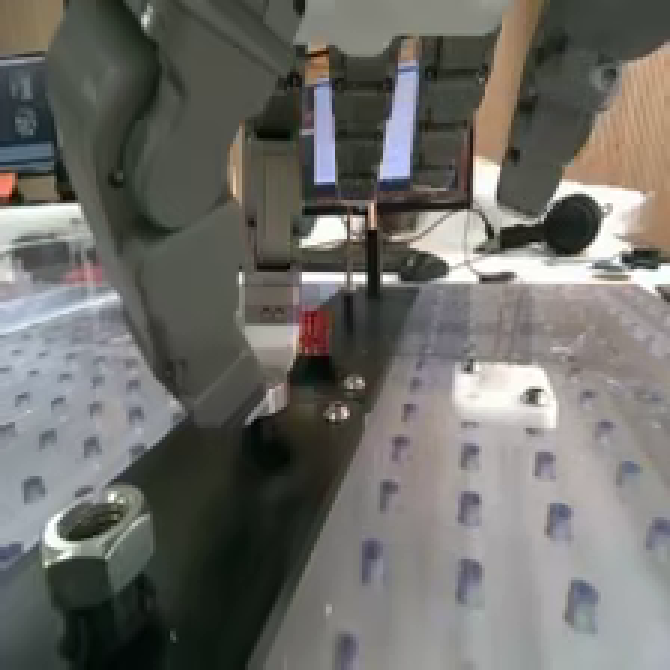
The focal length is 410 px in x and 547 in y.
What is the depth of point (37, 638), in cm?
8.2
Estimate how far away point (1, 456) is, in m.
0.159
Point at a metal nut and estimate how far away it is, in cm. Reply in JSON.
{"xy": [91, 548], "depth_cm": 7.5}
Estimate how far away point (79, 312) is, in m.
0.367
